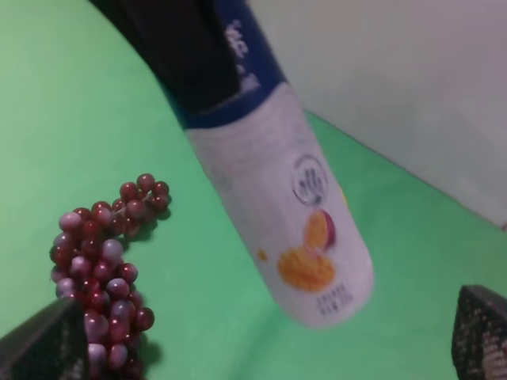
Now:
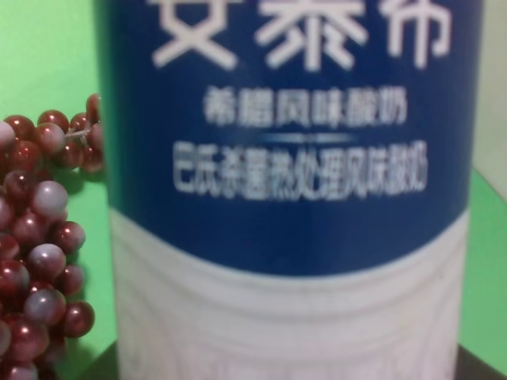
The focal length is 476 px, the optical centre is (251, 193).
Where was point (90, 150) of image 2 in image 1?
[129, 219]
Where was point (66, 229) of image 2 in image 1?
[125, 268]
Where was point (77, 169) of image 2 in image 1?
[122, 236]
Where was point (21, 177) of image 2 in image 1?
[91, 242]
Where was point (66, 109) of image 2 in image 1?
[107, 200]
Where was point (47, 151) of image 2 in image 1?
[102, 224]
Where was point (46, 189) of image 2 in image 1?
[108, 244]
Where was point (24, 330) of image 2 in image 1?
[114, 321]
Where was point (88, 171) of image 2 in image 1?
[129, 235]
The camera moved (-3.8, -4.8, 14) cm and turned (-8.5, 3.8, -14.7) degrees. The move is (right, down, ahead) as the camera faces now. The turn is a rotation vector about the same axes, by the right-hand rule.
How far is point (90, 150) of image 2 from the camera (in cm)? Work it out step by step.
Match in image 1: (129, 219)
Lens distortion: small
Without the rotation = (129, 219) rotated by (8.5, -3.8, 14.7) degrees = (100, 112)
Disparity in y = 112 - 150 = -38 px
Pixels from centre = 112 - 193 = -81 px
Depth = (focal length * move down - pixels from centre * move ahead) / disparity = (476 * (-4.8) - (-81) * 14) / (-38) = (-2284.8 - (-1134)) / (-38) = -1150.8 / (-38) = 30.3 cm
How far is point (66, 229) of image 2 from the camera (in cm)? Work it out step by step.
Match in image 1: (125, 268)
Lens distortion: small
Without the rotation = (125, 268) rotated by (8.5, -3.8, 14.7) degrees = (86, 160)
Disparity in y = 160 - 229 = -69 px
Pixels from centre = 160 - 193 = -33 px
Depth = (focal length * move down - pixels from centre * move ahead) / disparity = (476 * (-4.8) - (-33) * 14) / (-69) = (-2284.8 - (-462)) / (-69) = -1822.8 / (-69) = 26.4 cm
